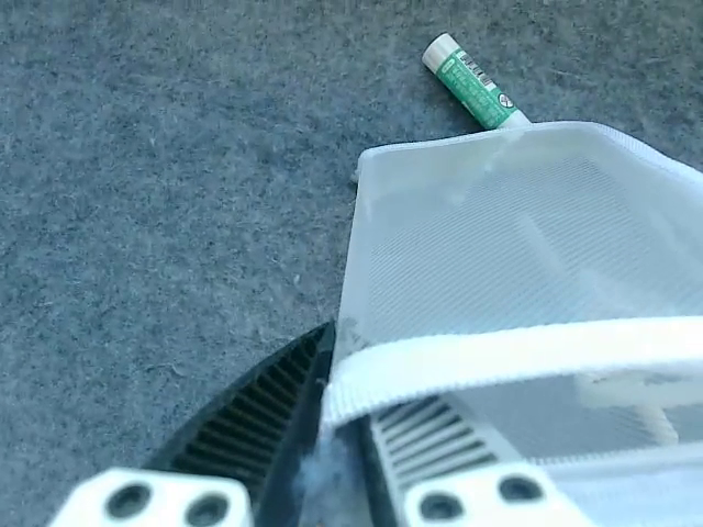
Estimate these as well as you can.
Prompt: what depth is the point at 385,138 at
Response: Somewhere near 29.2 cm.

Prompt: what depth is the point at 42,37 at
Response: Somewhere near 30.4 cm.

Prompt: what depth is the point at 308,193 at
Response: Somewhere near 28.6 cm.

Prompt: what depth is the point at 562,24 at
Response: Somewhere near 30.4 cm.

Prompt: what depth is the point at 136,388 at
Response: Somewhere near 26.8 cm.

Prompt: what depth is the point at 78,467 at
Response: Somewhere near 26.2 cm.

